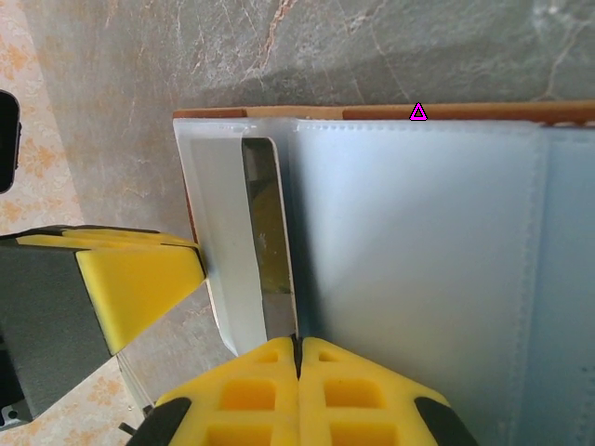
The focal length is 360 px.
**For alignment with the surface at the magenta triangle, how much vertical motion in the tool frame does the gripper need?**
up by 2.4 inches

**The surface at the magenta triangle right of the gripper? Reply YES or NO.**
YES

